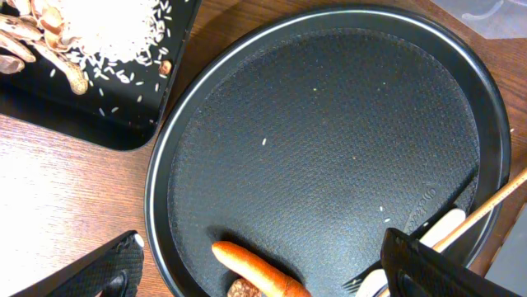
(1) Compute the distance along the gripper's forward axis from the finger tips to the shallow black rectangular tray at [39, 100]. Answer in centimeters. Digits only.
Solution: 12.9
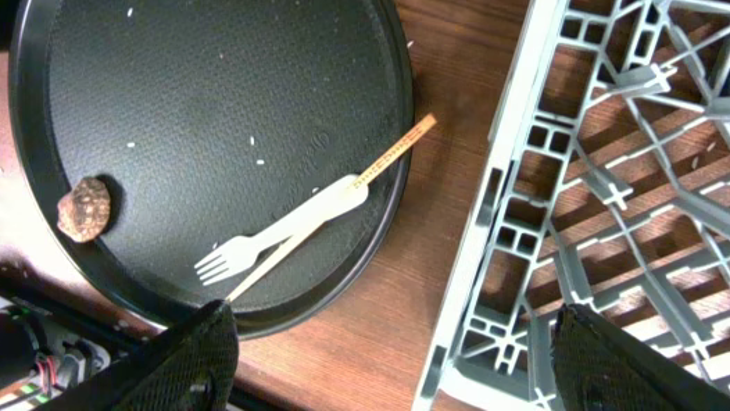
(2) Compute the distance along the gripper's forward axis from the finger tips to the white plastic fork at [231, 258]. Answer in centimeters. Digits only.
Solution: 22.6
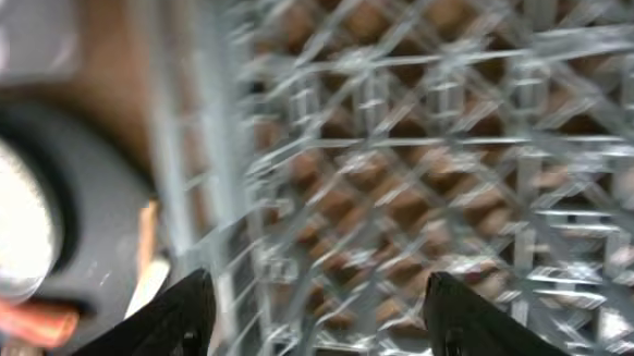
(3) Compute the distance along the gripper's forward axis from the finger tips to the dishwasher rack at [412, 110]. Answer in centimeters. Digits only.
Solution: 16.8
